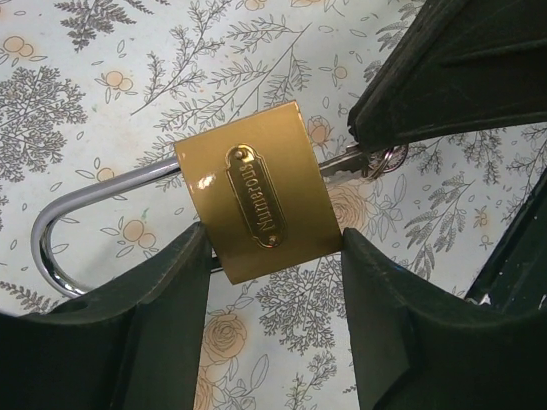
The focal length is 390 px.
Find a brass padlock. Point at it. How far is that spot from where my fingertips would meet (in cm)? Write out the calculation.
Where the fingertips would meet: pixel (277, 235), depth ≈ 14.9 cm
Brass padlock: pixel (256, 188), depth ≈ 13.4 cm
Forward = object depth - fingertip depth = 13.4 - 14.9 = -1.5 cm
Right of the fingertips ≈ -0.7 cm
Down from the fingertips ≈ -1.8 cm
Distance = √(forward² + right² + down²) = √((-1.5)² + (-0.7)² + (-1.8)²) = 2.4 cm
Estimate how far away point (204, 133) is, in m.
0.13
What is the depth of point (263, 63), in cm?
26.4
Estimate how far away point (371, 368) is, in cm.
10.0
